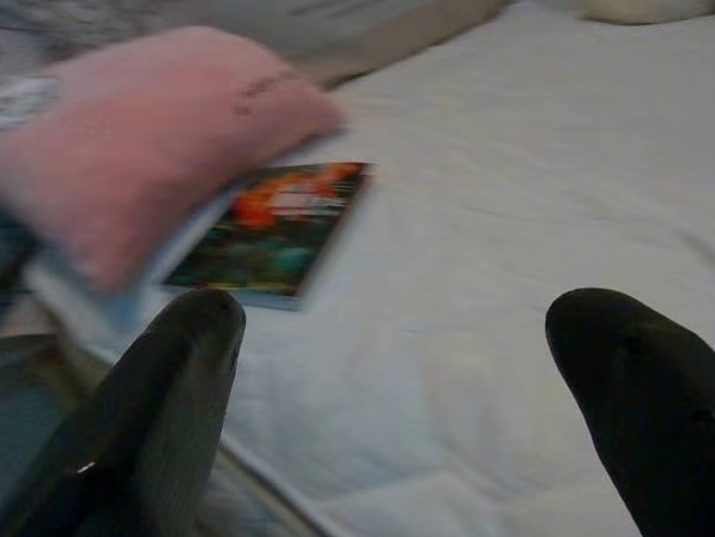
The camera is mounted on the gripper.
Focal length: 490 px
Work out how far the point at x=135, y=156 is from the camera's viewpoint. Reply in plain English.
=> From the viewpoint of this photo, the point at x=135, y=156 is 46.4 centimetres away.
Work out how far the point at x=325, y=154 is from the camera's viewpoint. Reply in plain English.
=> From the viewpoint of this photo, the point at x=325, y=154 is 61.0 centimetres away.
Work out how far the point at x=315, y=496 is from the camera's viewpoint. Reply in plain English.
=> From the viewpoint of this photo, the point at x=315, y=496 is 29.2 centimetres away.
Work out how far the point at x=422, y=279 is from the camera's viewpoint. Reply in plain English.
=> From the viewpoint of this photo, the point at x=422, y=279 is 38.5 centimetres away.
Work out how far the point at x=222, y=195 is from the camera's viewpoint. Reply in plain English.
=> From the viewpoint of this photo, the point at x=222, y=195 is 53.9 centimetres away.
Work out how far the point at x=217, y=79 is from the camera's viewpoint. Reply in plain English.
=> From the viewpoint of this photo, the point at x=217, y=79 is 53.6 centimetres away.
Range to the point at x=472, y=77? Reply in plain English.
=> Along the camera's viewing axis, the point at x=472, y=77 is 80.3 centimetres out.
